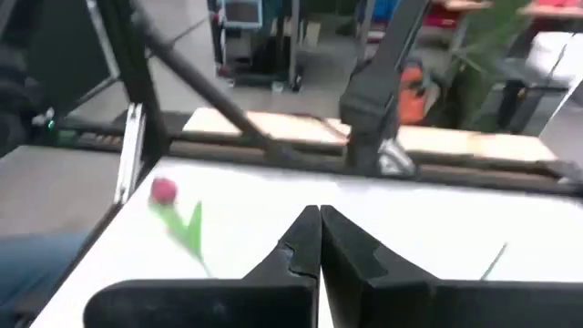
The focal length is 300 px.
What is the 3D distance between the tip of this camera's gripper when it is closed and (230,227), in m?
0.323

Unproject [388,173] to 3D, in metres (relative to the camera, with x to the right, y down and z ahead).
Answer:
(0.160, 0.014, 0.495)

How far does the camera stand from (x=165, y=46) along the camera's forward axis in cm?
40.1

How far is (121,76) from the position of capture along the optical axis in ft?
1.408

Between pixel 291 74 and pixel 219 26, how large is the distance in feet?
2.384

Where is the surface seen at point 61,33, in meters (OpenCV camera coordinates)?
(-1.704, -0.971, 2.142)

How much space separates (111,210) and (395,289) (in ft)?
1.556

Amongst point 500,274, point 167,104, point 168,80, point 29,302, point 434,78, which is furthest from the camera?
point 168,80

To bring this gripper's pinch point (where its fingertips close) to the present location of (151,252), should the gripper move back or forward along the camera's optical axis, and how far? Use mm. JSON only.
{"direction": "forward", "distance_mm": 264}

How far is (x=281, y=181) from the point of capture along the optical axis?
0.488 metres

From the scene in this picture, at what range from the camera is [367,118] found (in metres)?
0.421

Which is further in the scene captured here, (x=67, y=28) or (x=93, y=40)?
(x=93, y=40)

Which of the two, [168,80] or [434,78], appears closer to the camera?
[434,78]

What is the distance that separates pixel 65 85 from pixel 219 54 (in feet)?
3.963

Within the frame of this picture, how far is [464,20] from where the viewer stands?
2597 mm

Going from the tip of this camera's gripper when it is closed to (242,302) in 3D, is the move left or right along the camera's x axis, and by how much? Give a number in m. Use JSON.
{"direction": "left", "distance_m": 0.017}

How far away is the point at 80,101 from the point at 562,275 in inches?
116.75

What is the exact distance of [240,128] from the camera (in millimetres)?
469

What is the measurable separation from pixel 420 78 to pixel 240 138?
1610mm

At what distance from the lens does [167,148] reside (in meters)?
0.523

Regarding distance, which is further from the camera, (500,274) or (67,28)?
(67,28)

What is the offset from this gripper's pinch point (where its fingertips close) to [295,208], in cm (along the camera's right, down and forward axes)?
(-0.7, 4.6, 33.4)

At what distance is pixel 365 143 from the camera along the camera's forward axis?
0.465m

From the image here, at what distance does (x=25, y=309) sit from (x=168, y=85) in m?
2.678

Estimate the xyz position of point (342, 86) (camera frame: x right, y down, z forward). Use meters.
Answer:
(0.451, -0.733, 2.724)

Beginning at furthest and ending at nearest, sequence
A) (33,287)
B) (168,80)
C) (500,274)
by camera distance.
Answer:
(168,80)
(33,287)
(500,274)

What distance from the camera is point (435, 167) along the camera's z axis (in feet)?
1.691
